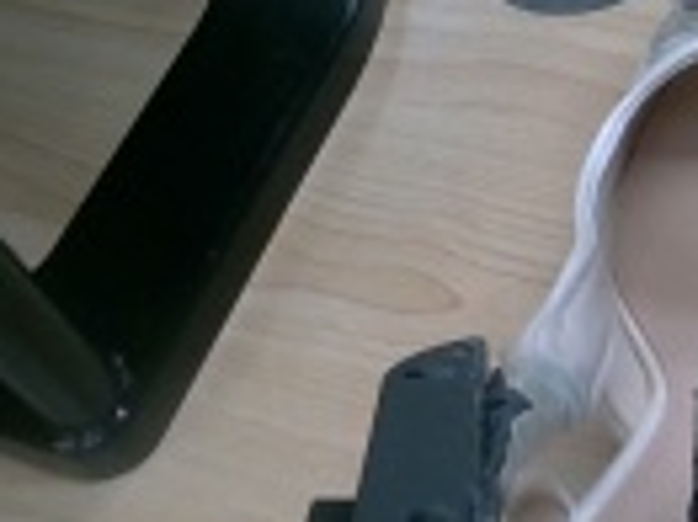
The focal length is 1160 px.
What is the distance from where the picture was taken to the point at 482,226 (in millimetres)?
244

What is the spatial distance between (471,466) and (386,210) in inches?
6.74

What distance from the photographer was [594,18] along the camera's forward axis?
27.0 centimetres

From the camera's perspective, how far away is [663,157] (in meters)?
0.224

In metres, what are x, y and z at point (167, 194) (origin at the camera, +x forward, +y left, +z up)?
(0.256, 0.037, 0.013)

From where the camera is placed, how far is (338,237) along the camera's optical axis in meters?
0.253

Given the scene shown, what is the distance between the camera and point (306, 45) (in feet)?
0.892

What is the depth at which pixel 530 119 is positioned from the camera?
0.258 m

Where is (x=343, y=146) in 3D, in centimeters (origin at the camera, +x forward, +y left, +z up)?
(26.8, 0.0, 2.5)

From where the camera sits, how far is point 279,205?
25.8 cm

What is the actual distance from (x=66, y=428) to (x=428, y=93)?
110 millimetres

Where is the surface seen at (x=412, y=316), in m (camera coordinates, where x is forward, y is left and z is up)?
(0.236, -0.014, -0.012)

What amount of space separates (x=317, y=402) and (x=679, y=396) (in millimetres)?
71

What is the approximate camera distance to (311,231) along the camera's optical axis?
0.840ft

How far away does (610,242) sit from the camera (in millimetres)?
216
